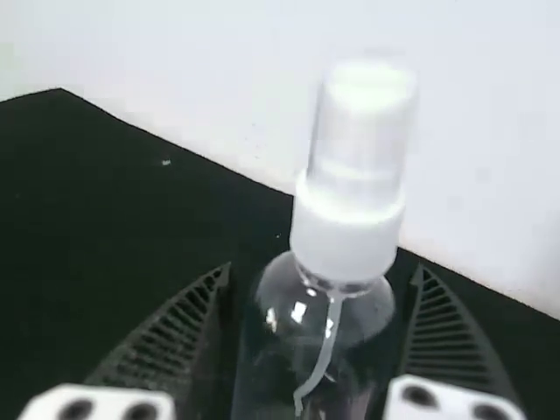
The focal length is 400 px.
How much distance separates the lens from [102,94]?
395mm

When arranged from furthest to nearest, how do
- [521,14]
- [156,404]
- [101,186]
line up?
[101,186] > [521,14] > [156,404]

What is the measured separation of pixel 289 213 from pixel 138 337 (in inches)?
7.79

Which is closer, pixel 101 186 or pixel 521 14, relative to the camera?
pixel 521 14

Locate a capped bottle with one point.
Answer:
(345,223)

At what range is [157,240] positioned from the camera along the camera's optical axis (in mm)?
249

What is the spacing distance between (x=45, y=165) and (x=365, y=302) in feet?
0.92

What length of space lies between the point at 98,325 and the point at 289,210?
14.4 centimetres

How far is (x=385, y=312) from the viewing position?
4.20 inches

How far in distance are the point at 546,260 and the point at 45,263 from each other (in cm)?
29.7

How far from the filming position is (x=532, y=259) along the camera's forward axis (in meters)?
0.25

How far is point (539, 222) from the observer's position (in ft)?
0.78

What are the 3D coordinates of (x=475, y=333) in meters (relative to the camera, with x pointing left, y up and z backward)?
(-0.047, -0.030, -0.094)

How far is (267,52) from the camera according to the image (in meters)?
0.28

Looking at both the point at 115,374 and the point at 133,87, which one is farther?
the point at 133,87

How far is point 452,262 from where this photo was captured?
275mm

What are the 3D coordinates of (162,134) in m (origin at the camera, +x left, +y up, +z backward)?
(0.106, 0.068, -0.374)

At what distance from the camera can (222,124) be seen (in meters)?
0.33
